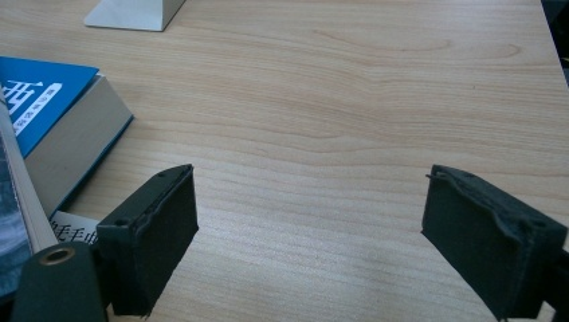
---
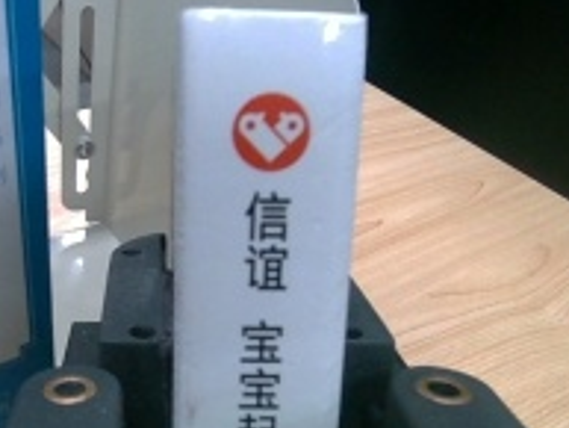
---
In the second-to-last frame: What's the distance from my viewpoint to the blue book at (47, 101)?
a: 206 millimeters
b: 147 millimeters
b
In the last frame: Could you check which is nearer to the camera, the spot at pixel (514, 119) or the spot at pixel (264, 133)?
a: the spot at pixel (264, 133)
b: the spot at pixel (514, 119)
a
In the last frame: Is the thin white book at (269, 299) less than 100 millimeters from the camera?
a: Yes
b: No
a
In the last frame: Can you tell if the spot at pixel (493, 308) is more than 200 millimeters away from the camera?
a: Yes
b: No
a
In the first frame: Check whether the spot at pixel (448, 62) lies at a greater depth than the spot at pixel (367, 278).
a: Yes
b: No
a
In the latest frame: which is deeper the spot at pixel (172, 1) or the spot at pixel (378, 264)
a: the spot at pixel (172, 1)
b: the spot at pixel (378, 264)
b
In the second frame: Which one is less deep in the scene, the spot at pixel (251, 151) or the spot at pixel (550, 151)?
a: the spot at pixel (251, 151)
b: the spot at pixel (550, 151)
a
